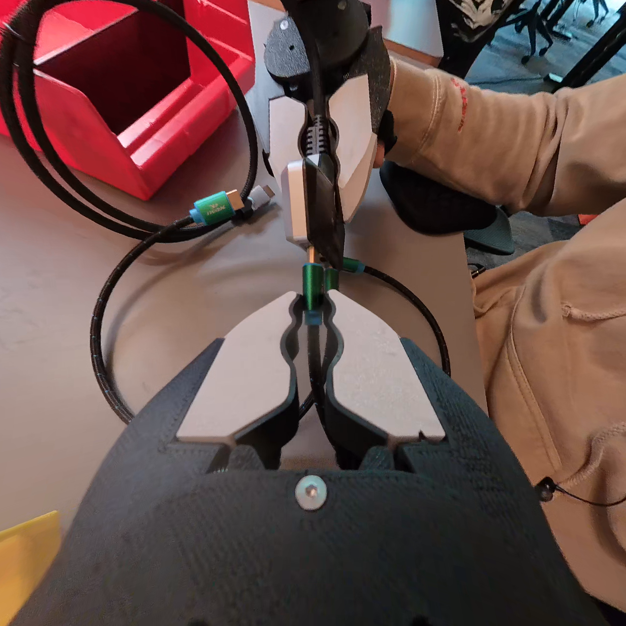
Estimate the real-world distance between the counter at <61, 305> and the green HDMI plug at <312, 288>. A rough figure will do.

Roughly 215 millimetres.

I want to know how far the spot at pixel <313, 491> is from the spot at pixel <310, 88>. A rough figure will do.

Best guess: 236 millimetres.

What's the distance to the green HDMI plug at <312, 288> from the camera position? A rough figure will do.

Close to 134 millimetres.

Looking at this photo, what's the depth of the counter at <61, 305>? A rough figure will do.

The depth is 210 millimetres.

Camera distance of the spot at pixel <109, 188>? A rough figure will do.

Close to 255 millimetres.

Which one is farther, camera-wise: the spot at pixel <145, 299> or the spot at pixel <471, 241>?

The spot at pixel <471, 241> is deeper.

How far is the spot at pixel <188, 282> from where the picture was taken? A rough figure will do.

I'd say 240 millimetres.

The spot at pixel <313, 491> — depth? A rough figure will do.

52 millimetres from the camera.

